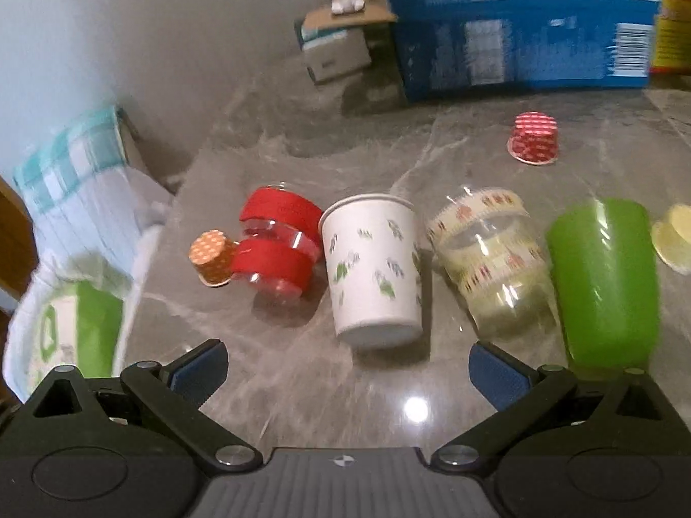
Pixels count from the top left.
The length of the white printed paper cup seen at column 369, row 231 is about 96 mm.
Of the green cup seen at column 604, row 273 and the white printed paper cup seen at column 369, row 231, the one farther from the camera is the white printed paper cup.
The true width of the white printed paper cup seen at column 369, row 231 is 56 mm.
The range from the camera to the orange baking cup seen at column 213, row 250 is 310 mm.
